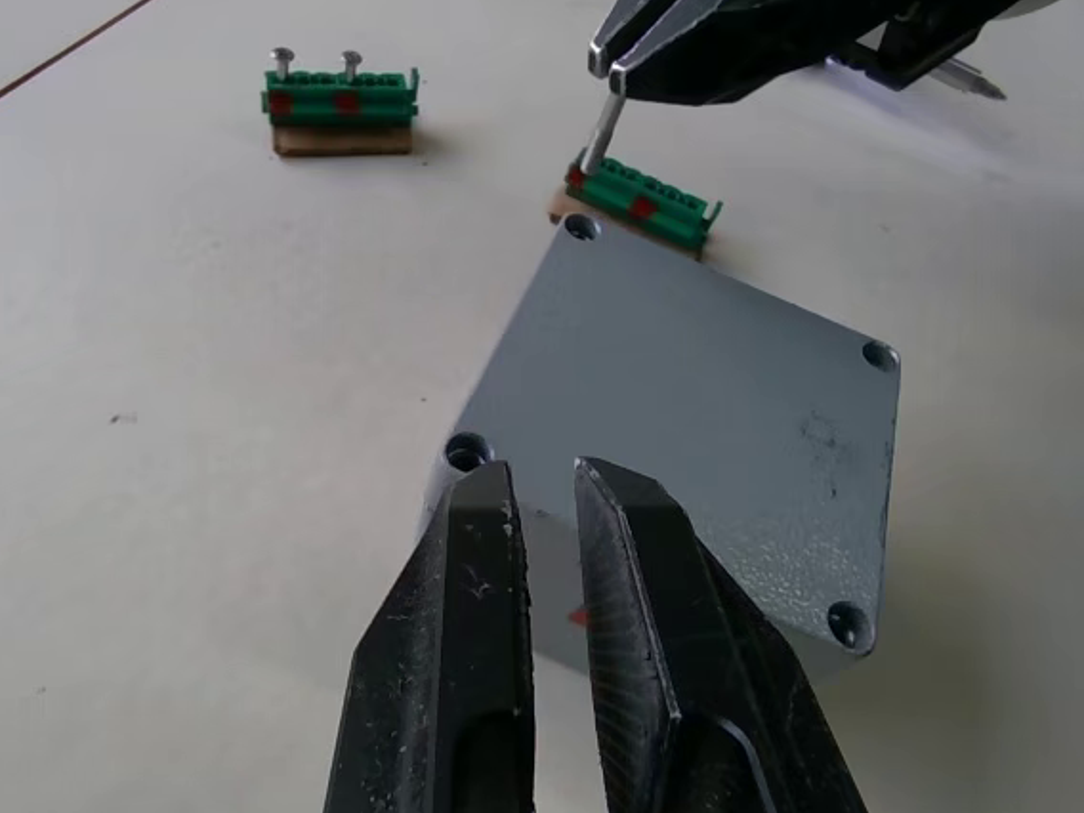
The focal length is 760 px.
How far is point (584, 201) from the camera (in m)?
0.242
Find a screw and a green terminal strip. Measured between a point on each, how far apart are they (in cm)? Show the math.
Screw: pixel (285, 54), depth ≈ 22.3 cm
Green terminal strip: pixel (670, 214), depth ≈ 23.5 cm
Offset across the image ≈ 12.6 cm
Depth offset = 23.5 - 22.3 = 1.2 cm
Distance = √(offset across the image² + depth offset²) = √(12.6² + 1.2²) = 12.7 cm
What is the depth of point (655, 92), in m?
0.155
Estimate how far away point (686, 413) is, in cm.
13.7
